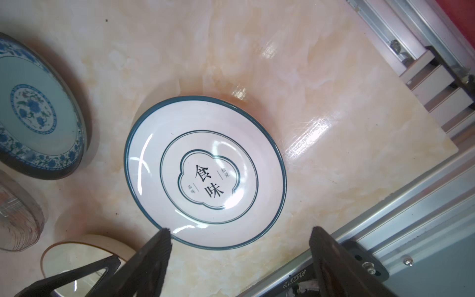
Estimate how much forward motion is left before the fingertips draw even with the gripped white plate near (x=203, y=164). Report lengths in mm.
98mm in the pointing direction.
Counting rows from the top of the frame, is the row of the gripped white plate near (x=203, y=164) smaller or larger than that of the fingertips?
The row number is smaller for the gripped white plate near (x=203, y=164).
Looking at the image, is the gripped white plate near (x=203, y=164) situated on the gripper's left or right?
It's left for the gripped white plate near (x=203, y=164).
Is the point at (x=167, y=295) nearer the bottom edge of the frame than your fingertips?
Yes.
